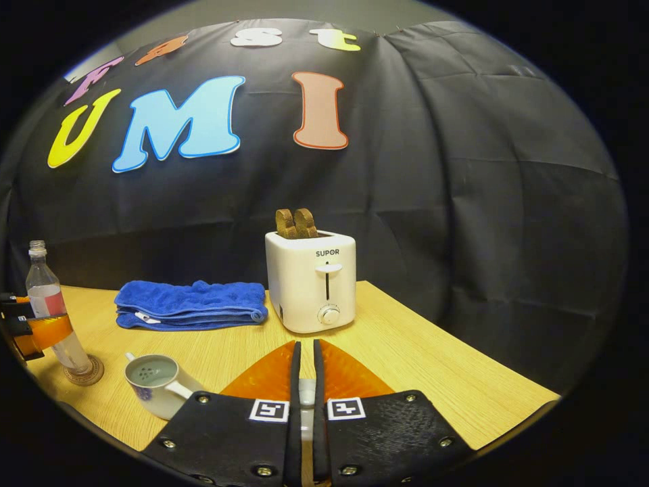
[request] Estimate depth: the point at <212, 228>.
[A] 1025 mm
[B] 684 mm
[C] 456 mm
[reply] [C]
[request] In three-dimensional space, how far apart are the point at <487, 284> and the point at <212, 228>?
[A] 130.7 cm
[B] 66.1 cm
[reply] [B]
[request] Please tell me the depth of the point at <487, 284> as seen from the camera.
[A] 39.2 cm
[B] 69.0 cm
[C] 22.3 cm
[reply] [A]
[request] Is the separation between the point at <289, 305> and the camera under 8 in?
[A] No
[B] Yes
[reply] [A]
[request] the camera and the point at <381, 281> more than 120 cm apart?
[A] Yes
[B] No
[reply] [B]
